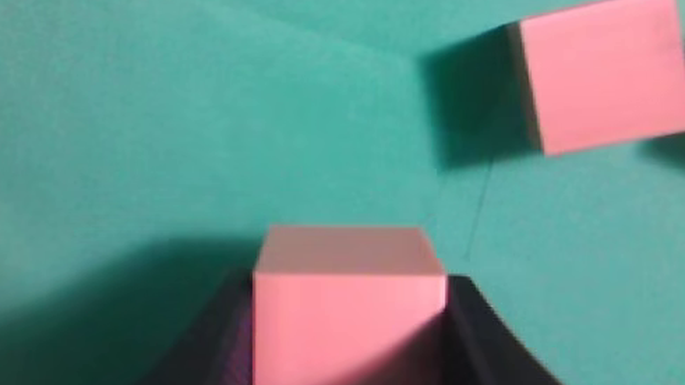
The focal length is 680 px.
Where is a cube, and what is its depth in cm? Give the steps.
Location: (349, 299)
Edges: (255, 342), (439, 344)
Size in the image = sqrt((439 - 255)^2 + (344 - 342)^2) = 184 px
True size: about 2.8 cm
Distance from the camera = focal length * true size / size in the image = 680 * 2.8 / 184 = 10.3 cm
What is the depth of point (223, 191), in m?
0.189
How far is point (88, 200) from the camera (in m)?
0.196
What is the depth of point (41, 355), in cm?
20.3
